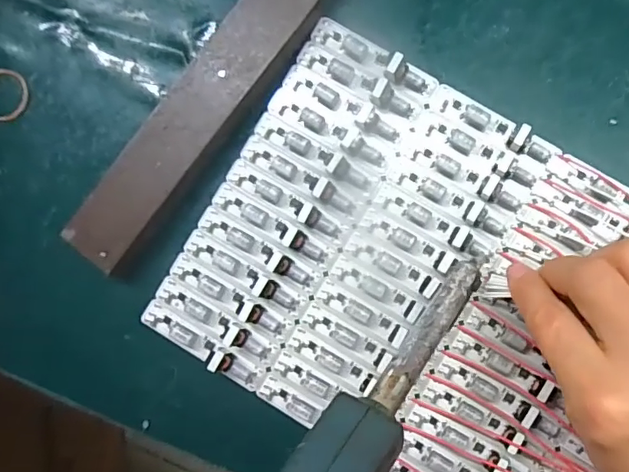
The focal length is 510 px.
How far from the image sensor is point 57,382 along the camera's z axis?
0.30m

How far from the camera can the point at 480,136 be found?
0.860 ft

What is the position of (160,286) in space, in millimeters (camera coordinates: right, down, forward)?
(-79, 29, 290)

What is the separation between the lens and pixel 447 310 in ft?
0.66

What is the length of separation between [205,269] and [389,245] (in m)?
0.10

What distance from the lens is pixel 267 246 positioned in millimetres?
283

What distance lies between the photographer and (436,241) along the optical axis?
0.857ft

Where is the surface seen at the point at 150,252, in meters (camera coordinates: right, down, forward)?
(-0.084, 0.011, 0.290)

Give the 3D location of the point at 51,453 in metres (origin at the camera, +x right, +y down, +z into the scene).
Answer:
(-0.379, 0.325, 0.798)

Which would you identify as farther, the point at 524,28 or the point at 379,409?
the point at 524,28

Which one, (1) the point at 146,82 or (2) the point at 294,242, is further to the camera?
(1) the point at 146,82

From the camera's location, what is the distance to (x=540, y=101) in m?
0.26

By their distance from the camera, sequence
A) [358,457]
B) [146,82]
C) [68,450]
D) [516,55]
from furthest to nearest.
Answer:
[68,450] > [146,82] > [516,55] > [358,457]

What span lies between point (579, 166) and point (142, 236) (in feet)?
0.76

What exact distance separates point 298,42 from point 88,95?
0.394 feet

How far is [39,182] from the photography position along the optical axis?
316mm

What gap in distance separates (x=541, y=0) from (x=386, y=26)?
0.272 ft

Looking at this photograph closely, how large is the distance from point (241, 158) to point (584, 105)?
0.18 m

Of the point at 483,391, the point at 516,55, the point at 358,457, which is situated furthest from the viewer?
the point at 516,55

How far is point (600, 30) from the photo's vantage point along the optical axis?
0.26 m

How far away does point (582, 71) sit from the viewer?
25.6 cm

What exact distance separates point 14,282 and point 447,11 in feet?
0.91
